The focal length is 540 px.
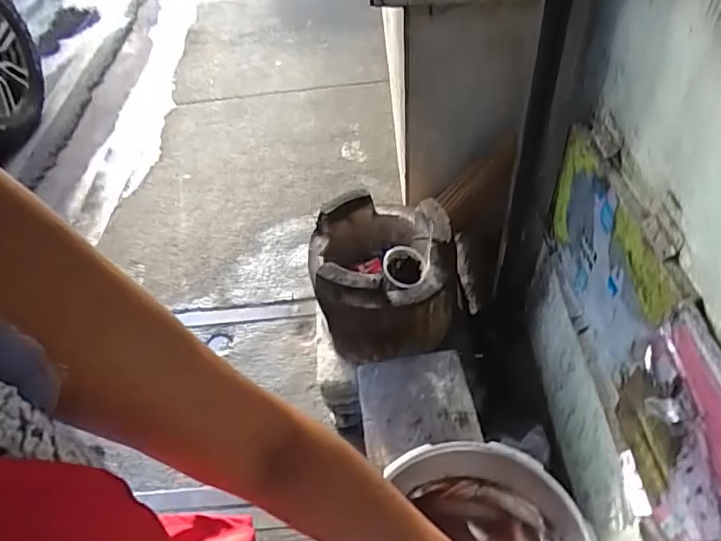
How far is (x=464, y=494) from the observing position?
0.814m

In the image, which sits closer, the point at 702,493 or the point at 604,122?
the point at 702,493

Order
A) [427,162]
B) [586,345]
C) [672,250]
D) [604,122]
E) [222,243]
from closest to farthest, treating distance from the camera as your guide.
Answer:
[672,250] → [604,122] → [586,345] → [427,162] → [222,243]

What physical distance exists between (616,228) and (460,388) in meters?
0.405

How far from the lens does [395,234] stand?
4.453 ft

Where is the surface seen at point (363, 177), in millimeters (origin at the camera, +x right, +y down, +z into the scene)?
(15, -378, 2219)

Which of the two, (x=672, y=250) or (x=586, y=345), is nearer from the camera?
(x=672, y=250)

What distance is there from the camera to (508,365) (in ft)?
5.477

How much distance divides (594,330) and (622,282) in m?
0.175

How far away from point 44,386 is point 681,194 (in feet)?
2.474

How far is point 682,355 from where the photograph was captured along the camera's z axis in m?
0.645

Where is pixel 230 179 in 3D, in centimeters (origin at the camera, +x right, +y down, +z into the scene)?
(-55.1, -38.9, 234.4)

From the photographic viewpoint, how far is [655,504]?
29.59 inches

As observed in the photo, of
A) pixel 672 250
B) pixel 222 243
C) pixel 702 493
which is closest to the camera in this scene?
pixel 702 493

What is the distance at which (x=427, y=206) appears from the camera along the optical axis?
127.7 cm

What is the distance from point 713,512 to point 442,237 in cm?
69.2

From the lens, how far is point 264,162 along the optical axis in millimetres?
2548

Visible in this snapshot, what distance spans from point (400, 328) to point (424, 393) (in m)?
0.223

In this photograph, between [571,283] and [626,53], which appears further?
[571,283]

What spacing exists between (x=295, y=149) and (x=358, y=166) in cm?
30.0

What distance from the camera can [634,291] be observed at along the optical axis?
0.816 metres

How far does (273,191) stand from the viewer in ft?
7.226

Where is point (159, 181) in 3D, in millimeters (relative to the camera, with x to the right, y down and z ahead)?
(-904, -403, 2499)
